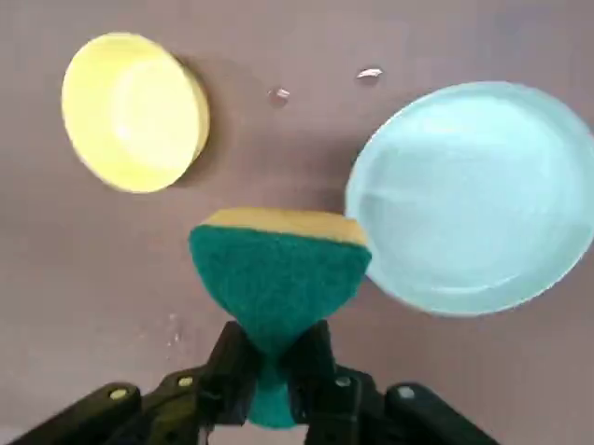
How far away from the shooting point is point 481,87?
0.251m

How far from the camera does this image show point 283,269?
12.5cm

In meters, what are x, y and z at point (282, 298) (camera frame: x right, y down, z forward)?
(-0.005, 0.026, 0.126)

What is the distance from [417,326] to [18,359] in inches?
19.90

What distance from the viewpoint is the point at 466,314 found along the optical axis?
302mm

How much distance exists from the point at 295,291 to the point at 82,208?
0.334 meters

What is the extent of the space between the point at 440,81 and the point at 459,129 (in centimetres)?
3.8

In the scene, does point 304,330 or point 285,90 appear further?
point 285,90

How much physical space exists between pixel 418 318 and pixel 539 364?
11.4 cm

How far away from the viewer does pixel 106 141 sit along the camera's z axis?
31.9 centimetres

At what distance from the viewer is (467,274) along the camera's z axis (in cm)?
30.4

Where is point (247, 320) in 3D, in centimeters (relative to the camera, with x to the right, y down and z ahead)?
(-1.8, 3.5, 12.9)

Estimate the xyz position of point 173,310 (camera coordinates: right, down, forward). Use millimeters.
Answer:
(-134, 95, 390)

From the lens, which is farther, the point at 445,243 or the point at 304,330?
the point at 445,243

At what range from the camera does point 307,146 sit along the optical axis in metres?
0.304

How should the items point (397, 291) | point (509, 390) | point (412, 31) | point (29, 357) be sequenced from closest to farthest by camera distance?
point (412, 31) < point (397, 291) < point (509, 390) < point (29, 357)

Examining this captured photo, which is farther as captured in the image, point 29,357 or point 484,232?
point 29,357

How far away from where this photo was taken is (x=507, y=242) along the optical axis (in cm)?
29.0

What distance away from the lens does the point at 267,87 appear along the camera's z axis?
0.972ft

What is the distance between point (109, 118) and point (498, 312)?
1.258ft

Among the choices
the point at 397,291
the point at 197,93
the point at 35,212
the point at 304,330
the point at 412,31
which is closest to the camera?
the point at 304,330

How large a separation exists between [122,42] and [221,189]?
13.7 cm

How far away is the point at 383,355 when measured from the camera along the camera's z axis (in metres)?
0.352
